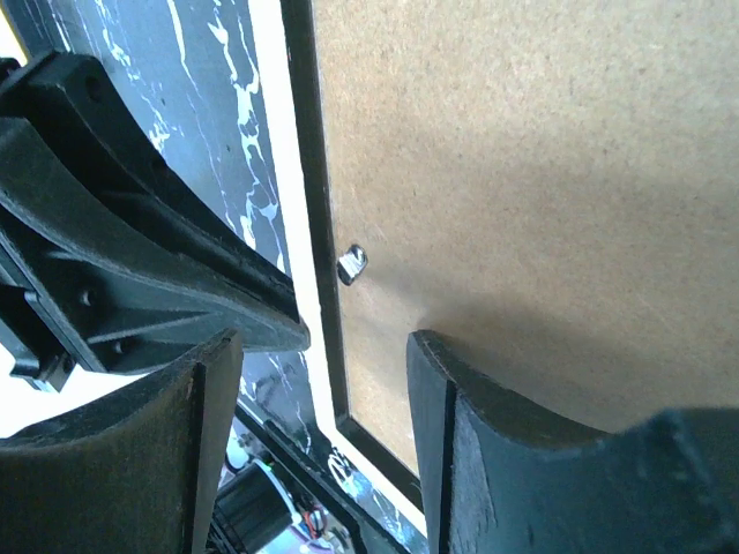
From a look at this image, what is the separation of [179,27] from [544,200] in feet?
0.568

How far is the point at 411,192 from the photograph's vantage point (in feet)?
0.418

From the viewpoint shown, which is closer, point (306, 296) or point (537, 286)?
point (537, 286)

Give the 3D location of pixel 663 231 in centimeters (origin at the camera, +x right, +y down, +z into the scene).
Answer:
(5.0, -0.8, 8.7)

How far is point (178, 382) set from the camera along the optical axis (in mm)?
97

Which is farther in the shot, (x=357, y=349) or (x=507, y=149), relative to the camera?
(x=357, y=349)

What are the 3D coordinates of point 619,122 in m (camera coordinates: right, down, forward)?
(0.041, -0.025, 0.084)

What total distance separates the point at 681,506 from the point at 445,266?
9.7 cm

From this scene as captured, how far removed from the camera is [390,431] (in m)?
0.202

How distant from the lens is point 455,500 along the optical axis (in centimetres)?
8.6

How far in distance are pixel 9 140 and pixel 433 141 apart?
0.108 m

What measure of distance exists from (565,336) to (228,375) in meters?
0.082

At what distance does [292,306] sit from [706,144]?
14.4 cm

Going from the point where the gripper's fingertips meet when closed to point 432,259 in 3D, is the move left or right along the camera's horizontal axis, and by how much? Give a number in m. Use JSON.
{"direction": "right", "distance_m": 0.031}

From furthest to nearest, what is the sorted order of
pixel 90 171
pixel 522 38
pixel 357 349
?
pixel 357 349
pixel 90 171
pixel 522 38

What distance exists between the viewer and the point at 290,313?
0.632 ft

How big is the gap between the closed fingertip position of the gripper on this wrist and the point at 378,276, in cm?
2.7

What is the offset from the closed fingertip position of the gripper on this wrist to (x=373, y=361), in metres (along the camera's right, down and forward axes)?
(0.016, 0.012, 0.036)

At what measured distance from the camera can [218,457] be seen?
0.118 meters

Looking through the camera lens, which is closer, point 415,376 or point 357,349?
point 415,376

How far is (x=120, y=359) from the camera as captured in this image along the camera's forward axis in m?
0.187

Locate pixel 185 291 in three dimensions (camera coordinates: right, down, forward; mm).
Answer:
(-61, 5, 163)

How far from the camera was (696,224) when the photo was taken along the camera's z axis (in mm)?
83

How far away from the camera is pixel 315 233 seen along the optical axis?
0.531 ft

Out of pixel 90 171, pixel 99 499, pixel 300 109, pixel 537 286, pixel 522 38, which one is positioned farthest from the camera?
pixel 90 171

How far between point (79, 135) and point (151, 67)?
4.30 inches

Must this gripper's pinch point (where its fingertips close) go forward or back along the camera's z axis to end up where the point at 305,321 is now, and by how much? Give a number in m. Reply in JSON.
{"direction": "forward", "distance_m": 0.040}
